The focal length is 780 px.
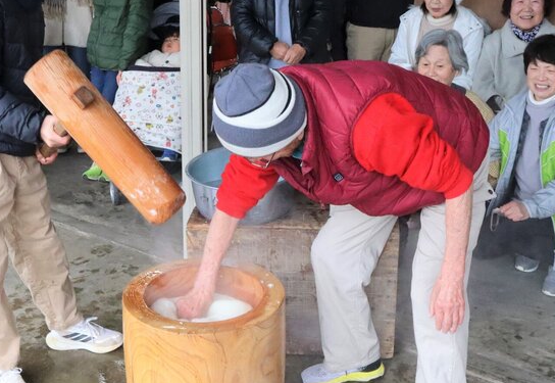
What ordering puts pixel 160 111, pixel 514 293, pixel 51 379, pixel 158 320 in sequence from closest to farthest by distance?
pixel 158 320
pixel 51 379
pixel 514 293
pixel 160 111

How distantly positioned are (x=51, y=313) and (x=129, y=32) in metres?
2.10

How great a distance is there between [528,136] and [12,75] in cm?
219

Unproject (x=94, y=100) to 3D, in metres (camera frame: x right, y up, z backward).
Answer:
(-0.50, 0.25, -2.10)

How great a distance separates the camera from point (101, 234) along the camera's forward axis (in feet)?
12.7

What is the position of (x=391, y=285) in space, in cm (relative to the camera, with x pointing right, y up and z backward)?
(39, -32, -272)

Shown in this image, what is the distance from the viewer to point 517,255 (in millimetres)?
3614

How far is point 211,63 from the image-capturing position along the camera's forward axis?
16.0ft

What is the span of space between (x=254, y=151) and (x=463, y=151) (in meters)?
0.63

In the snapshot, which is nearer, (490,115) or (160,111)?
(490,115)

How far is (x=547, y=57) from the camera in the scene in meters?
3.24

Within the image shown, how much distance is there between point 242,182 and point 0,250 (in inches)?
33.8

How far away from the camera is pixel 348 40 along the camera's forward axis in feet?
14.0

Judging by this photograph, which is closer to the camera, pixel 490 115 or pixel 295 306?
pixel 295 306

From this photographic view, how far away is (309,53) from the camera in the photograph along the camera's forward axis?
3799mm

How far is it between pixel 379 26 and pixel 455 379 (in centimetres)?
242

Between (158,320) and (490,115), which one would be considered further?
(490,115)

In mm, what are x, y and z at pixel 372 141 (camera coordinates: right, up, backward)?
(220, 116, -1798)

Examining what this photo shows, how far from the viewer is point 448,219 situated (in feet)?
6.33

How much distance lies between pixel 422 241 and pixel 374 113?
0.54 metres

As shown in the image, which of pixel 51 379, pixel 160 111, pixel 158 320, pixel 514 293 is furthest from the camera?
pixel 160 111

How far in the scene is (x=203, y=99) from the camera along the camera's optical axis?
125 inches

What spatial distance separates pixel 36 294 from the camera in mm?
2748
